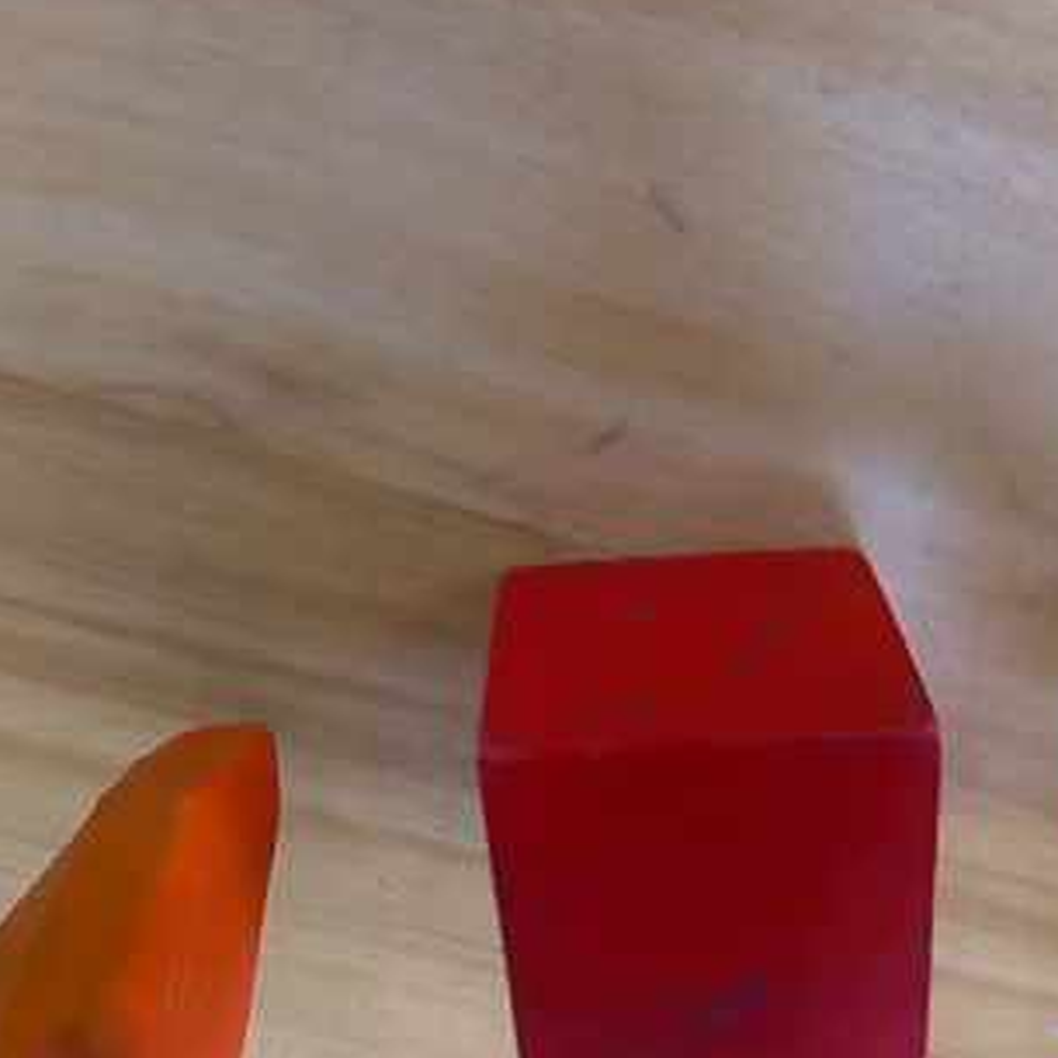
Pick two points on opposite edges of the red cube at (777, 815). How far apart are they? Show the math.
True size: about 3.8 cm
Edge pixels: (486, 831), (939, 807)
Apparent size = sqrt((939 - 486)^2 + (831 - 807)^2) = 454 px
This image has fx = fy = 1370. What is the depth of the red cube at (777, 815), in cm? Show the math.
Depth = focal length * true size / apparent size = 1370 * 3.8 / 454 = 11.5 cm
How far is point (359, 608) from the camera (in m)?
0.154
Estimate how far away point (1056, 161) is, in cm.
13.1
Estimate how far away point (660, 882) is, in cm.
11.7
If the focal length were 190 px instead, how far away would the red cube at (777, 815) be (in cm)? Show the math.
Depth = focal length * true size / apparent size = 190 * 3.8 / 454 = 1.6 cm
